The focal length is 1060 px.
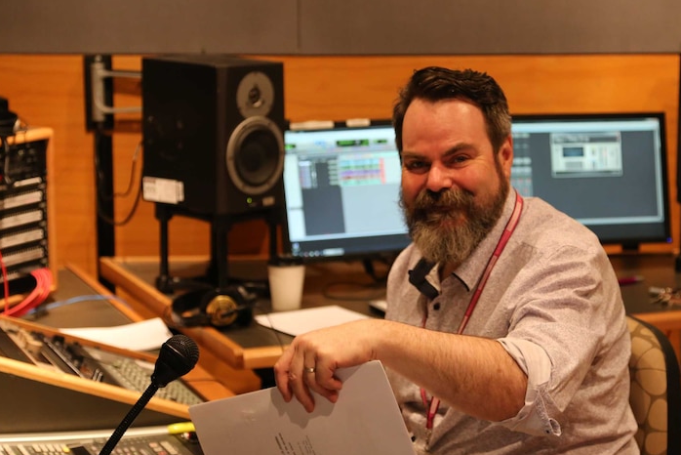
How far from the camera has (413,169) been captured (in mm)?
1871

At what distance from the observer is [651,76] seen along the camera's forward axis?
342cm

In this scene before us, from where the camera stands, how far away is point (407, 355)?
1393 millimetres

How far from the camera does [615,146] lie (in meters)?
3.22

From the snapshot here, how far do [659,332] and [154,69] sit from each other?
154 centimetres

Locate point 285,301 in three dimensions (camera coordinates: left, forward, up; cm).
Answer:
(14, 274, -19)

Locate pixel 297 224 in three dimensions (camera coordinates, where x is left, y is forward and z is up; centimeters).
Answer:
(12, 295, 1)

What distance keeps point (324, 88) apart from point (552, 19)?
0.77m

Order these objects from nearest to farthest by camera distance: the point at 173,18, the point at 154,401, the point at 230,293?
the point at 154,401 → the point at 230,293 → the point at 173,18

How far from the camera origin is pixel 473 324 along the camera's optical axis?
1781mm

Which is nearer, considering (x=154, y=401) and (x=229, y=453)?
(x=229, y=453)

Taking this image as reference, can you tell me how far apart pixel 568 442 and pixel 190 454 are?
626 mm

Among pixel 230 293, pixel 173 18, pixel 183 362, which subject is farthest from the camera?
pixel 173 18

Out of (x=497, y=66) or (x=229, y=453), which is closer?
(x=229, y=453)

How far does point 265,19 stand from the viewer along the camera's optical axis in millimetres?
3199

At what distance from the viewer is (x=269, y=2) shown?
3.19 m

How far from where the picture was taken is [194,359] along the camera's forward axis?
4.00 ft

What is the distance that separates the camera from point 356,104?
331 cm

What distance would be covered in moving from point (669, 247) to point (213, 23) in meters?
1.62

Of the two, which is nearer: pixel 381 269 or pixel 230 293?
pixel 230 293

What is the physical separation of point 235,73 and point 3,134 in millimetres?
577

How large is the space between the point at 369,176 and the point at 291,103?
413mm

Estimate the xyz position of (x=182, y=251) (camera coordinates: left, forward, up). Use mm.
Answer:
(491, 3296, -75)
